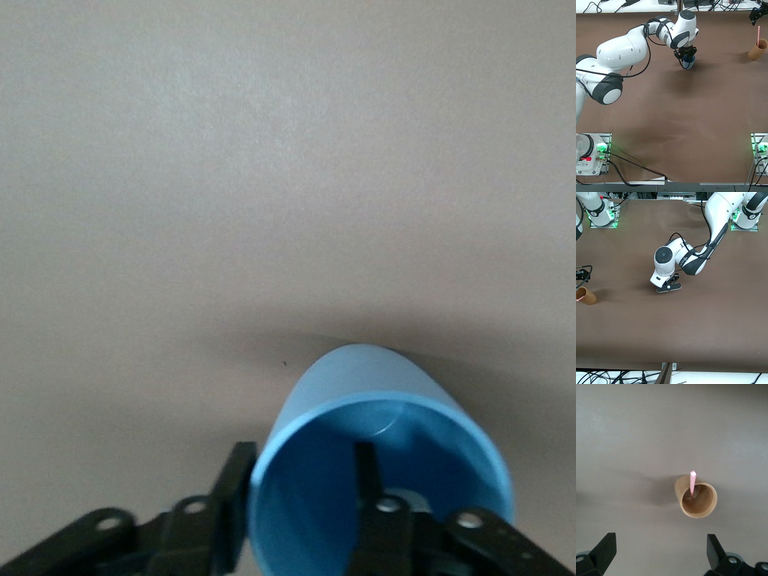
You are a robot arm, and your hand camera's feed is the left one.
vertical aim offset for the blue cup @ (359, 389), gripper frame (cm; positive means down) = -3.5
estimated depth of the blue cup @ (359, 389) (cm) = 14.0
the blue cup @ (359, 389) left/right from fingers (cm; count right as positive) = +1.8
